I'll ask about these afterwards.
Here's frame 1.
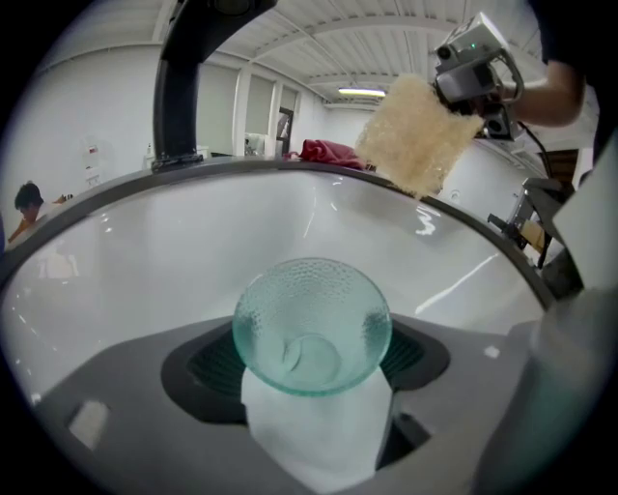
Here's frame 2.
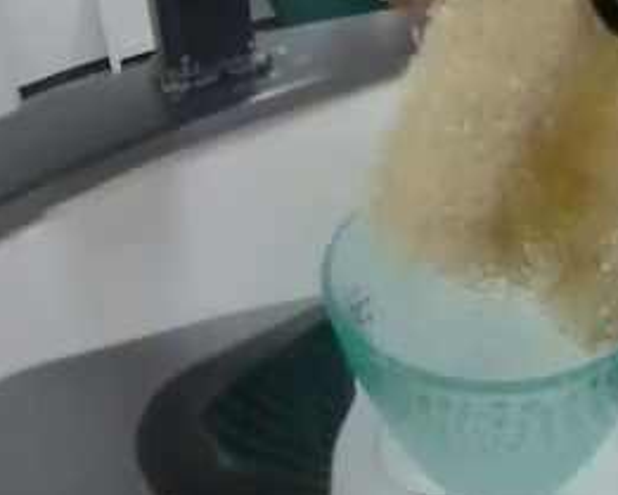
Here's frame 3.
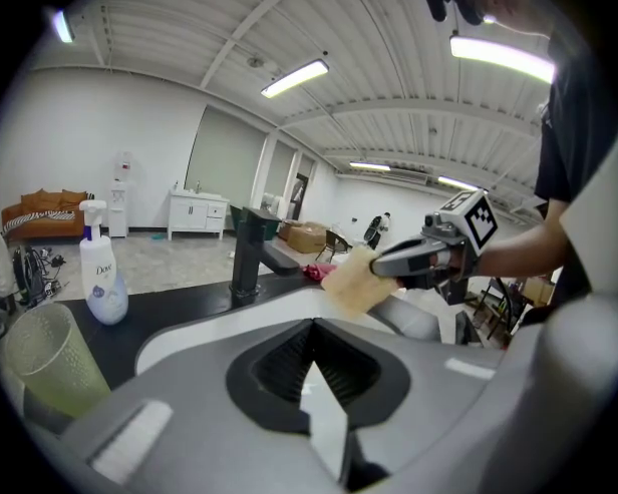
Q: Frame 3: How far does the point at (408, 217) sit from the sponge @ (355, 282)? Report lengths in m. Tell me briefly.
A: I get 4.62 metres.
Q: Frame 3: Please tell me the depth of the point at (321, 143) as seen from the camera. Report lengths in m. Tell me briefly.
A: Roughly 3.84 metres.
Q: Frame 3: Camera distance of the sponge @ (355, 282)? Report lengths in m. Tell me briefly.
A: Maybe 0.21 metres.
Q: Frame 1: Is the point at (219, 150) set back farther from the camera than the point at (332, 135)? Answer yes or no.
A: No
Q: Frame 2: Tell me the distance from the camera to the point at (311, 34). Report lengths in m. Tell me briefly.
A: 0.21 metres from the camera.
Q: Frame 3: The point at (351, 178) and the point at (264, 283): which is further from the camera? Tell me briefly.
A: The point at (351, 178) is more distant.
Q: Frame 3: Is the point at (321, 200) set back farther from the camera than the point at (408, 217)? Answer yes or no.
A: Yes
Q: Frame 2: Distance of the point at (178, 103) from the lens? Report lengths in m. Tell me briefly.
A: Roughly 0.16 metres.
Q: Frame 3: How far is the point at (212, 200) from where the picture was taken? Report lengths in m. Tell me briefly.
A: Estimated at 2.33 metres.
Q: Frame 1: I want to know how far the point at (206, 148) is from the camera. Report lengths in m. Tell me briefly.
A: That's 1.84 metres.
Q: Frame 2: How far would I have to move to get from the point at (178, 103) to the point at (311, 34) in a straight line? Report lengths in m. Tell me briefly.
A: I'd say 0.10 metres.
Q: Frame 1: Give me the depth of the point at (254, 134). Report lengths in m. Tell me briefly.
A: The camera is 2.90 metres from the point at (254, 134).
